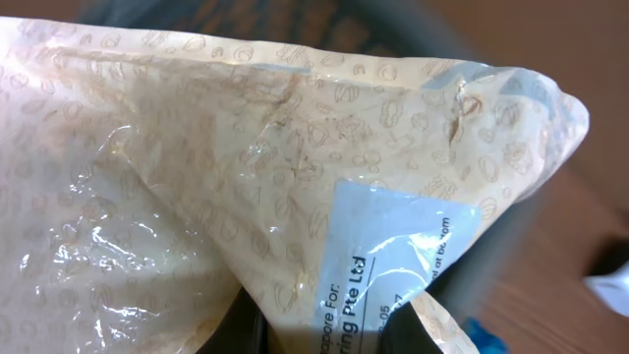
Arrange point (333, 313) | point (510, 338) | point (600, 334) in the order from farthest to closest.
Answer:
point (600, 334), point (510, 338), point (333, 313)

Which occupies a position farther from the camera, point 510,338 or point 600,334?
point 600,334

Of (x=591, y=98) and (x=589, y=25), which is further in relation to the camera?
(x=589, y=25)

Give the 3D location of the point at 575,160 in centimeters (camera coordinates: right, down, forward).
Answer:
(47.7, -3.1, 58.0)

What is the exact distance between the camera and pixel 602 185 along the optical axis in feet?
1.901

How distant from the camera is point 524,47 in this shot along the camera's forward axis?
1.683 ft

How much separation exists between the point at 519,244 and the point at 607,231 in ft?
0.648

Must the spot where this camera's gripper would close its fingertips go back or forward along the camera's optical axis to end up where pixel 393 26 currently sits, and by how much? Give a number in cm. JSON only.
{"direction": "forward", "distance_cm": 48.3}

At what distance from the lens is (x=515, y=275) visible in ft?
1.735

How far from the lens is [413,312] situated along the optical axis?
0.066 metres

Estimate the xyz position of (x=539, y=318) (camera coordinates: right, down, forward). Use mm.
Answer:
(369, 232, 522)

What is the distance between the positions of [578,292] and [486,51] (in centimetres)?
44.8

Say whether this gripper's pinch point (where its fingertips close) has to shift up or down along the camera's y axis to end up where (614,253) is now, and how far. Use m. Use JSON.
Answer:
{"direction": "down", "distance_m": 0.101}

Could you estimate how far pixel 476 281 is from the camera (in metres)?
0.512

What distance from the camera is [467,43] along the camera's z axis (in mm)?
566

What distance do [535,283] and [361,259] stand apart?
61.0 cm

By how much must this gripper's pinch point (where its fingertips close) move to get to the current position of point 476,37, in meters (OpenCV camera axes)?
(0.279, -0.276, 0.454)

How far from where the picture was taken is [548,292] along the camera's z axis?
21.07 inches

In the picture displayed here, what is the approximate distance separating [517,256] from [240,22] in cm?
60.5

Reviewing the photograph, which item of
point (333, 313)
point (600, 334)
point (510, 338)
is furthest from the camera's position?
point (600, 334)

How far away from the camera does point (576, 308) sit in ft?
1.772

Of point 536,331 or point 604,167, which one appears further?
point 604,167

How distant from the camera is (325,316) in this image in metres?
0.066

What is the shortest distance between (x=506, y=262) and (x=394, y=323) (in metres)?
0.566

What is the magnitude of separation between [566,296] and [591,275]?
6.4 cm

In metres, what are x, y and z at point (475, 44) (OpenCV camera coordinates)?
(0.281, -0.234, 0.558)

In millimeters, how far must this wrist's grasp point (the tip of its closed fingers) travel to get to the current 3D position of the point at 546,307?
611
